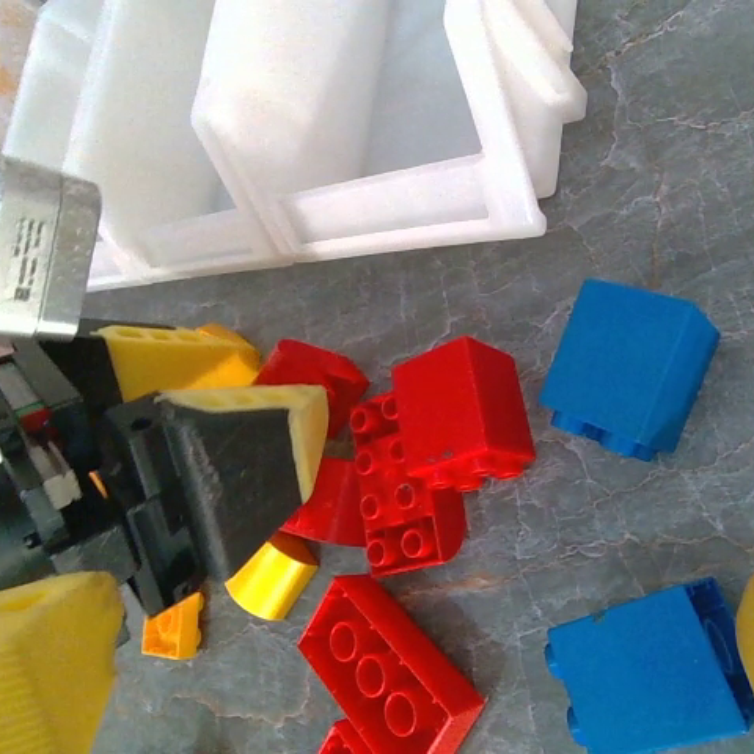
You're looking through the wrist camera. How would you move to aim straight at the blue bricks?
Right by 2.0 inches and up by 0.1 inches
What forward distance along the gripper's pointing direction separates the fingertips from the blue bricks?
3.0 inches
